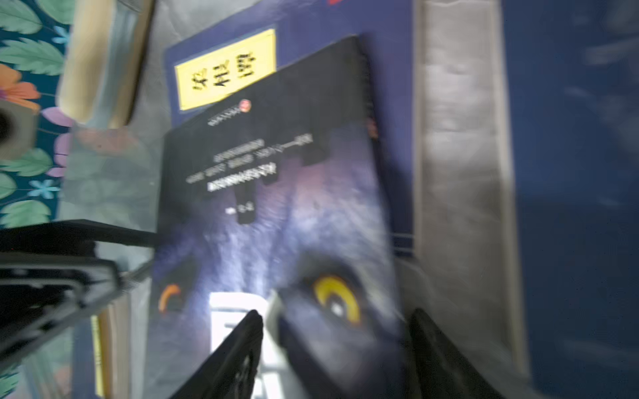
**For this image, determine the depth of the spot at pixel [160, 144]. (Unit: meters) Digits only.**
0.217

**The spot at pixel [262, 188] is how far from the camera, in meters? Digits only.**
0.110

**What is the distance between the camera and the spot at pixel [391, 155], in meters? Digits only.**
0.096

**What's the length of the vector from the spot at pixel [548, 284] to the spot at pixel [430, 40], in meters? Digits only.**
0.098

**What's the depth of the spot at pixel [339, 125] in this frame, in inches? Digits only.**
3.7

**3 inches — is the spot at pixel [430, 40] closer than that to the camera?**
Nope

